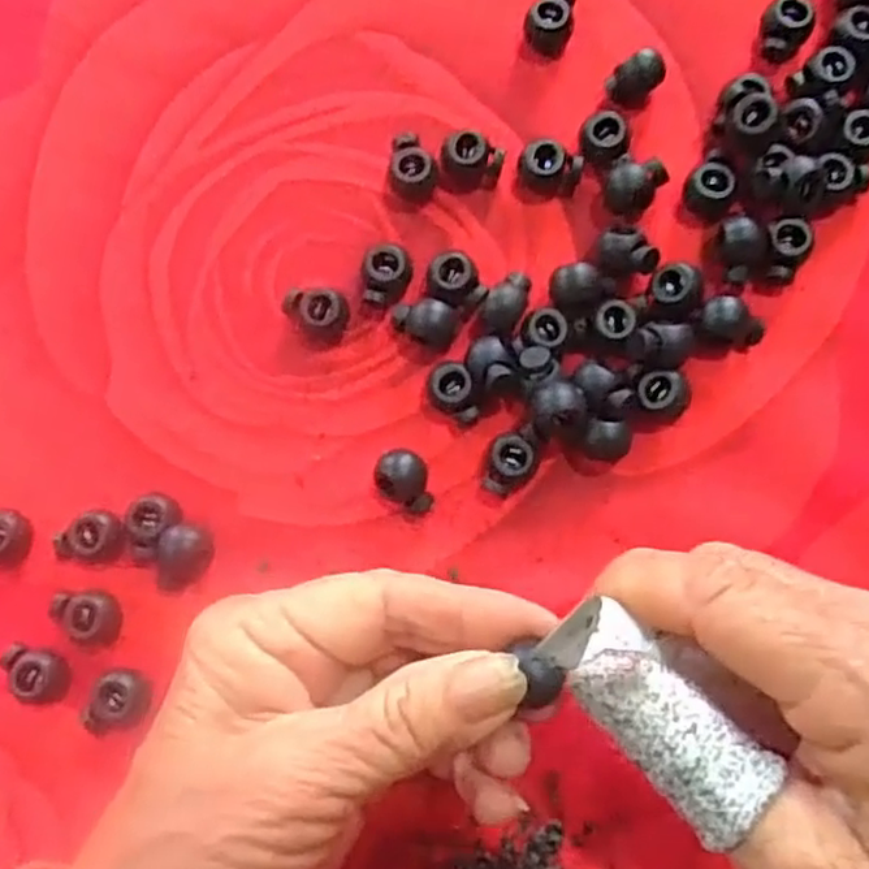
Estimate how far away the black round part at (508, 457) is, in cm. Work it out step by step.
Endpoints: (510, 431), (510, 493)
Real span ≈ 1.8 cm
Span in the image = 493 − 431 = 62 px
Focal length ≈ 860 px
Distance from the camera = focal length × real span / span in the image = 860 × 1.8 / 62 = 25.0 cm
